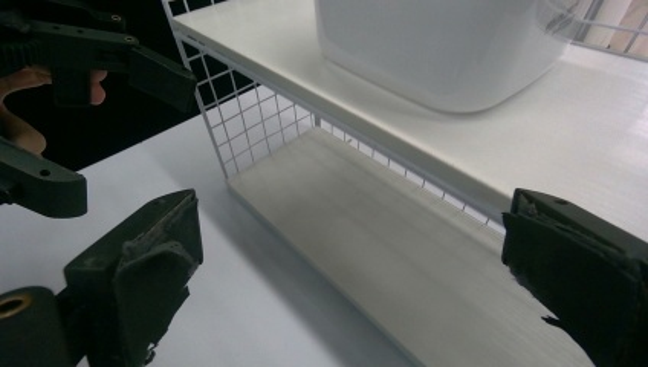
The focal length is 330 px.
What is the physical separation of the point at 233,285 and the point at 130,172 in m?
0.241

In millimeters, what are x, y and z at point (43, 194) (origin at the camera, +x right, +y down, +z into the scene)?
(-100, 4, 118)

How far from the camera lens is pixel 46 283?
33.5 centimetres

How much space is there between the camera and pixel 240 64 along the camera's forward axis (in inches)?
8.89

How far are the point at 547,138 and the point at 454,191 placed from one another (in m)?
0.050

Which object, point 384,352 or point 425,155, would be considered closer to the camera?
point 425,155

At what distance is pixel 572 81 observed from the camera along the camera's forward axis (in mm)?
177

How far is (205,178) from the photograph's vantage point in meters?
0.431

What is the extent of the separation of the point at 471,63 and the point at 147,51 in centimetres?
17.6

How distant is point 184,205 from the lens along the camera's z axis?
0.082 metres

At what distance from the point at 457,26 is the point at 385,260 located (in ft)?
0.762

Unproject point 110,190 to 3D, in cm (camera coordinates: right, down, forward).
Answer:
(-27.4, 0.9, 42.5)

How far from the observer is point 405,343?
26.5 cm

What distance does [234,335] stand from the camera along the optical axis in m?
0.291

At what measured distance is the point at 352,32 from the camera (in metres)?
0.174

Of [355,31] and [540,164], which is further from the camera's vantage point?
[355,31]

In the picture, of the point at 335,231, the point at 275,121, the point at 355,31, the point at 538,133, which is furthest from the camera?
the point at 275,121
